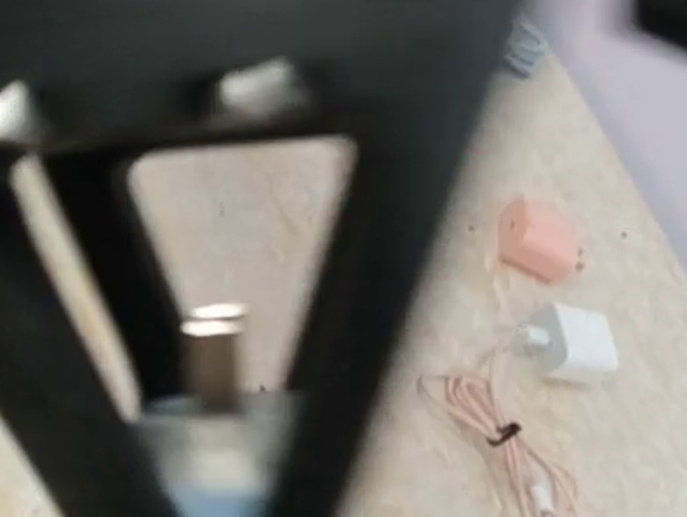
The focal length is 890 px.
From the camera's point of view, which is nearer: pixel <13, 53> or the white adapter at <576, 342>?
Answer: pixel <13, 53>
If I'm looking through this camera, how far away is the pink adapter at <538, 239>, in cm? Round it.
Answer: 54
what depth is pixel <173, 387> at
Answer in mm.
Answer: 132
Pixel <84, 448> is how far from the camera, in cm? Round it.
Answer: 8
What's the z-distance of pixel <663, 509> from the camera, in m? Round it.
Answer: 0.50
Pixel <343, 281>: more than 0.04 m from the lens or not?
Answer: yes
